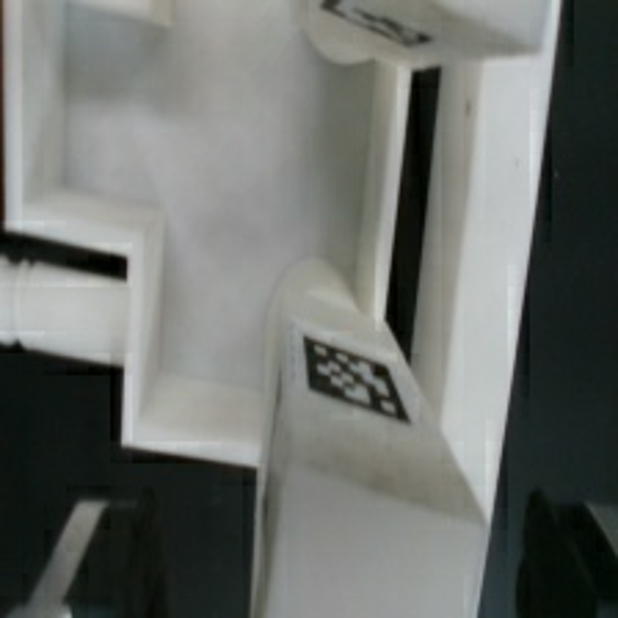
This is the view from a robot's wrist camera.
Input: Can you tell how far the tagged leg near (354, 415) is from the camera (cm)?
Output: 7.9 cm
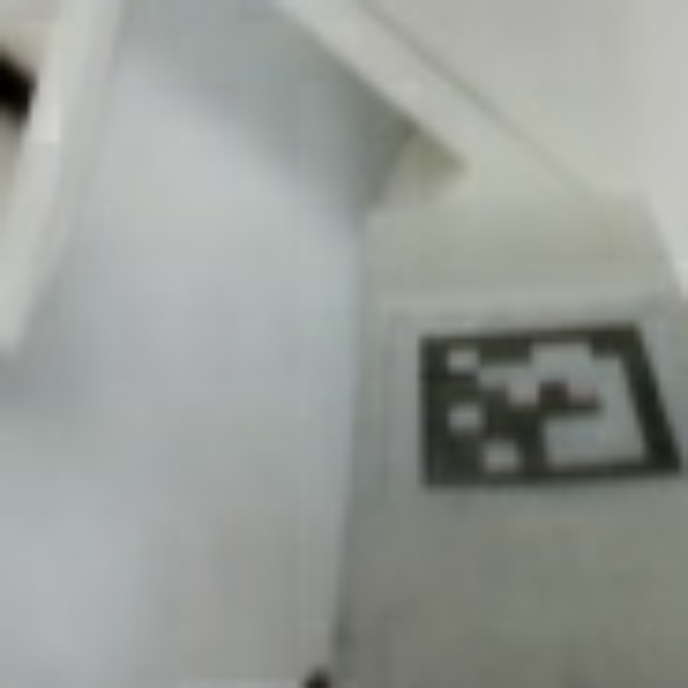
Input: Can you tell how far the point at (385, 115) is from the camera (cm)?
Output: 15.4 cm
